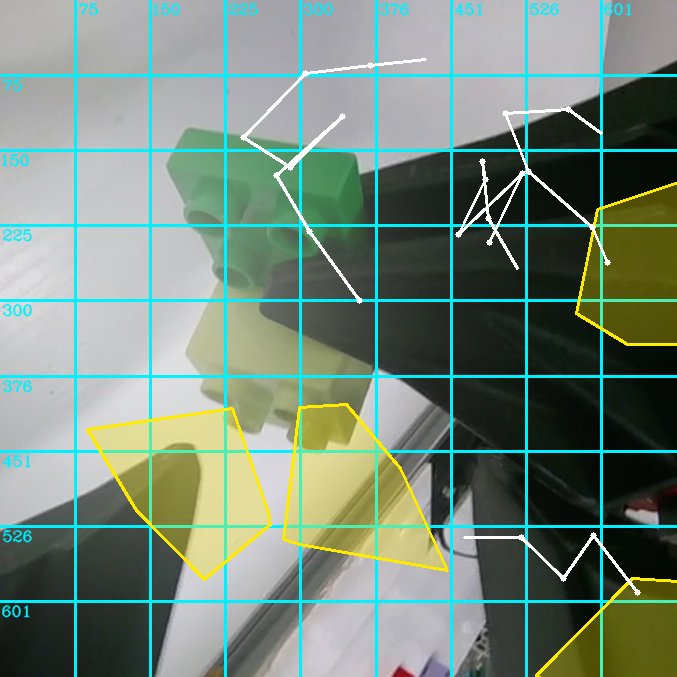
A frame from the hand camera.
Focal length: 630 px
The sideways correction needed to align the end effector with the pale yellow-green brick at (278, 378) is 0.3 inches to the left.
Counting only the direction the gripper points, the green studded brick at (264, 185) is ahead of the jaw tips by 0.3 inches.
